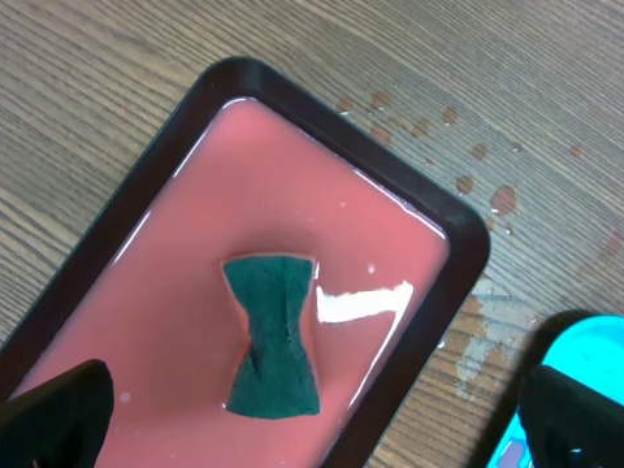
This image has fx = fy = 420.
> The spot at column 298, row 407 and the spot at column 460, row 330: which one is nearer to the camera?
The spot at column 298, row 407
> How far is the spot at column 196, row 302 from where the picture was taken?
254mm
> Checking: how far is the spot at column 272, row 173 from my camera right now?
263mm
